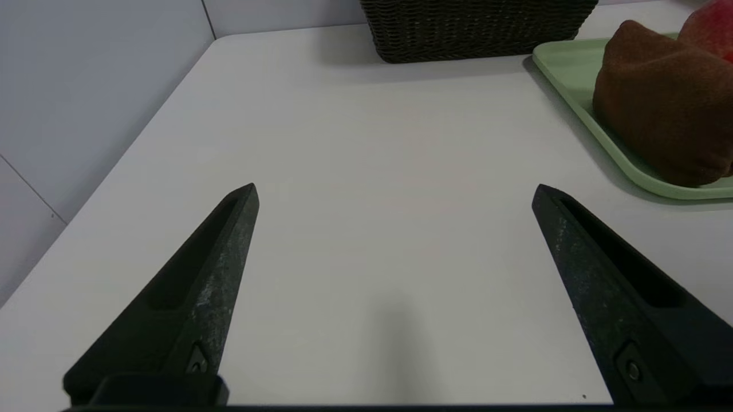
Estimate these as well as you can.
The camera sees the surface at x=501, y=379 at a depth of 18.1 centimeters.
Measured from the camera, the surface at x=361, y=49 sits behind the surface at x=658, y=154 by 21.9 centimeters.
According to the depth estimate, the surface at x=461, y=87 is 38.5 centimeters from the camera.
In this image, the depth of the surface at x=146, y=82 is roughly 41.7 centimeters.
